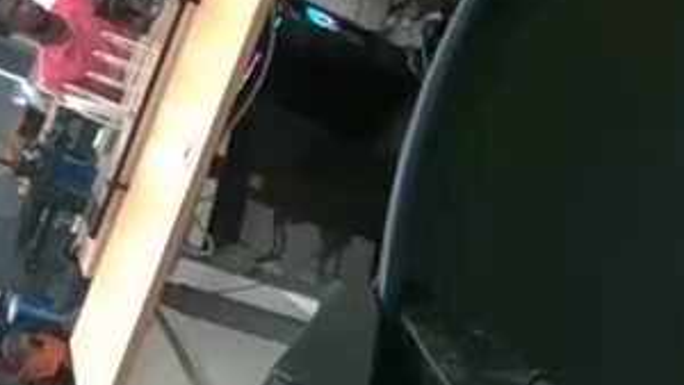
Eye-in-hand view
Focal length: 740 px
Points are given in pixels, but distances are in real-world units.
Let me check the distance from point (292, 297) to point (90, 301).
67 centimeters

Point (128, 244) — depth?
182 centimeters

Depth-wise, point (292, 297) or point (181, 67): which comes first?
point (181, 67)

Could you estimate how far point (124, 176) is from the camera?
220 centimeters

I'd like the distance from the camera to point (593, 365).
13 centimeters

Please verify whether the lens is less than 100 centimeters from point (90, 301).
no

